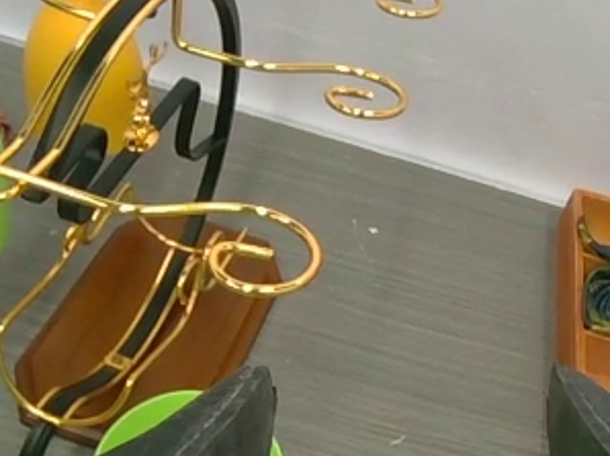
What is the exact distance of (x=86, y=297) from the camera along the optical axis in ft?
1.986

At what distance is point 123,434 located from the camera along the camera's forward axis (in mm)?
371

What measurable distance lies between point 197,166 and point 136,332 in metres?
0.213

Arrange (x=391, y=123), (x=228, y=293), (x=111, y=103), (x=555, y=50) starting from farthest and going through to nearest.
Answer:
(x=391, y=123)
(x=555, y=50)
(x=228, y=293)
(x=111, y=103)

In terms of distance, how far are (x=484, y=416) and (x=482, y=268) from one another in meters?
0.153

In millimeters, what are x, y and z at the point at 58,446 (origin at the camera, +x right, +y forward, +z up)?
(-159, 538, -143)

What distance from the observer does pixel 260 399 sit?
5.56 inches

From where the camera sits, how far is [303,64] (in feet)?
2.347

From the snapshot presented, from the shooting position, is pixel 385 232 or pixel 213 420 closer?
pixel 213 420

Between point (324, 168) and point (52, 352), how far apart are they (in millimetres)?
305

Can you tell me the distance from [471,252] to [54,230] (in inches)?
13.69

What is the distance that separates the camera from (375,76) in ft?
2.433

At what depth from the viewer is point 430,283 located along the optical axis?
2.222ft

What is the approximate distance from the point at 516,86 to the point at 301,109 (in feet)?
0.693

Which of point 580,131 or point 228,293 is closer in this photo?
point 228,293

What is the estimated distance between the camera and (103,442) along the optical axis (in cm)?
36.3

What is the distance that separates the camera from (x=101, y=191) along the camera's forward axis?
0.421 m

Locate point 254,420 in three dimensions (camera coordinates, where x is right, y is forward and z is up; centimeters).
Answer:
(-0.8, 13.6, -3.2)

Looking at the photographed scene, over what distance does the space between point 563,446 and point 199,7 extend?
2.304 feet

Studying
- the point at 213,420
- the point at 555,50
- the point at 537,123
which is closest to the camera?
the point at 213,420

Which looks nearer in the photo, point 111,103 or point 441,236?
point 111,103

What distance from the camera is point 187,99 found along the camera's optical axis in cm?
49.4

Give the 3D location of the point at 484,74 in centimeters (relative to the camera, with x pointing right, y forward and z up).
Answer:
(16.4, 73.1, 14.0)
